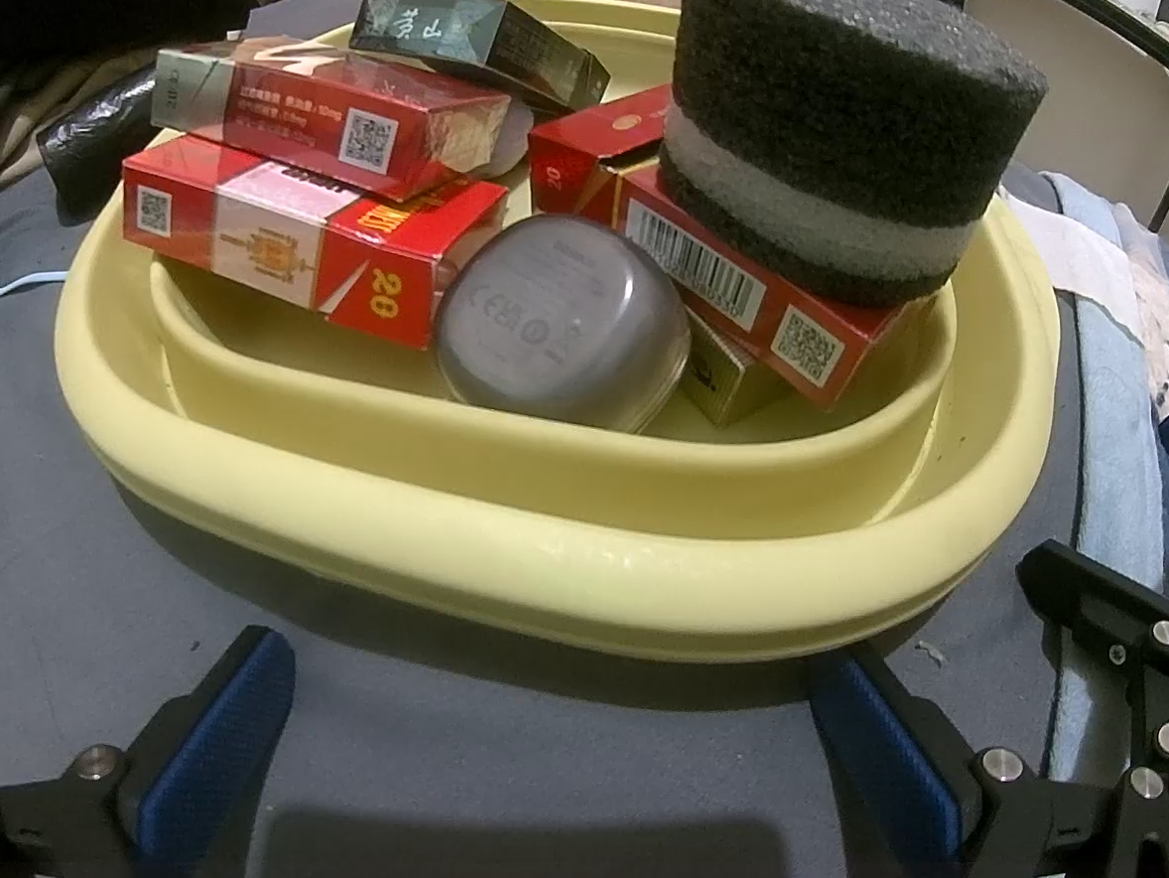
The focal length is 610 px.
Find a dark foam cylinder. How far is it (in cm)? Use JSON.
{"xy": [842, 123], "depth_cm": 7.2}
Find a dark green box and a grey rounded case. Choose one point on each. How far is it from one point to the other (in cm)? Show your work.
Dark green box: pixel (476, 38), depth ≈ 12.3 cm
Grey rounded case: pixel (565, 323), depth ≈ 10.7 cm
Gap in the image plane ≈ 8.2 cm
Depth gap = 12.3 - 10.7 = 1.6 cm
Total distance = sqrt(gap in the image plane^2 + depth gap^2) = sqrt(8.2^2 + 1.6^2) = 8.4 cm
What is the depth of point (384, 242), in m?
0.113
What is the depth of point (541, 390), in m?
0.106
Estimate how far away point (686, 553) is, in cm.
7.9
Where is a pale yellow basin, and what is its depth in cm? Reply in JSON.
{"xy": [555, 540], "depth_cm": 8.0}
